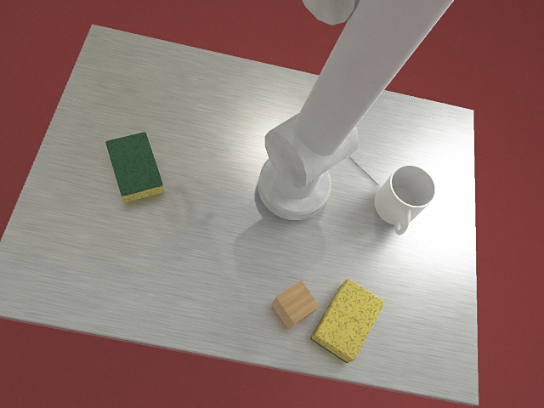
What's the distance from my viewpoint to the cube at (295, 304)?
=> 0.794 m
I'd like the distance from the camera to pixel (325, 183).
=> 0.911 m
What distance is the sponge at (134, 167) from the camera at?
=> 0.871 m
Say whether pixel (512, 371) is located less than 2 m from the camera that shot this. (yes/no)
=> yes
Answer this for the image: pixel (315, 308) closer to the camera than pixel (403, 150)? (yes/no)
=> yes
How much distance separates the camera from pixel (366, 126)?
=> 1.019 m
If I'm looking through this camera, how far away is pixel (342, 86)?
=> 0.577 m
